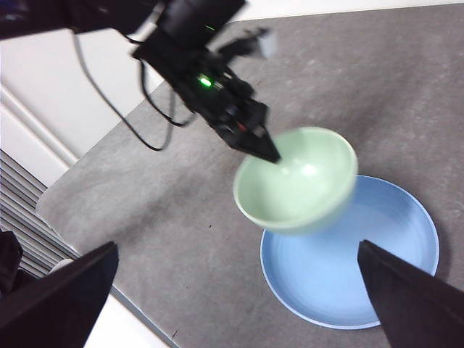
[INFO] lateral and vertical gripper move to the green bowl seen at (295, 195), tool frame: 7.0 cm to the right and 9.8 cm down
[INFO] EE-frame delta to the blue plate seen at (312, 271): 8.9 cm to the right, 18.0 cm down and 21.9 cm forward
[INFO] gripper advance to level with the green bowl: 25.9 cm
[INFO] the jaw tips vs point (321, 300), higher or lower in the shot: higher
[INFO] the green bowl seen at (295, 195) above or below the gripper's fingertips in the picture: above
